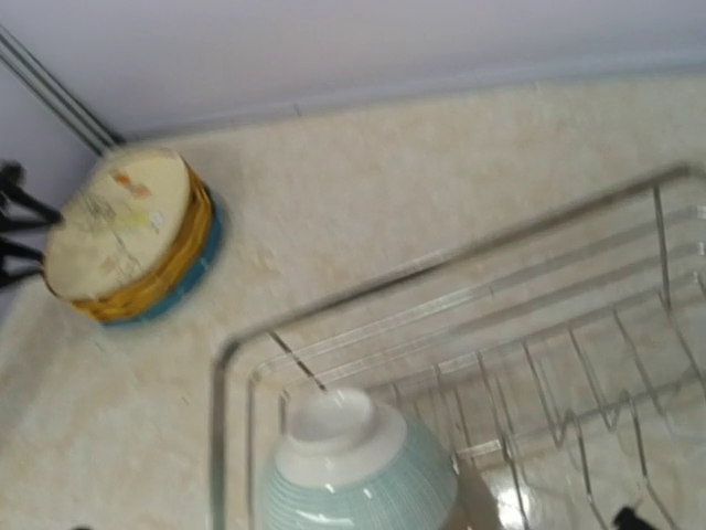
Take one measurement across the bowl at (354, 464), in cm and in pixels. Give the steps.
Actual span ≈ 9.5 cm
Opposite edges: (270, 459), (450, 459)
Apparent span = 450 − 270 = 180 px
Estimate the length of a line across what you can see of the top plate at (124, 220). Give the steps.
Actual span ≈ 19.9 cm
Opposite edges: (59, 296), (177, 154)
Apparent span = √((177 − 59)² + (296 − 154)²) = 185 px
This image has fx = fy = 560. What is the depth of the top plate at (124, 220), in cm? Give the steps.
Distance from the camera = focal length × actual span / apparent span = 560 × 19.9 / 185 = 60.2 cm
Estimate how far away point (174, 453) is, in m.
0.455
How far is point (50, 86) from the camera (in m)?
0.807
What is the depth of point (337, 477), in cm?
25.7
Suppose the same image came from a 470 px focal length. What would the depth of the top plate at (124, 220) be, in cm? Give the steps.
Distance from the camera = focal length × actual span / apparent span = 470 × 19.9 / 185 = 50.6 cm
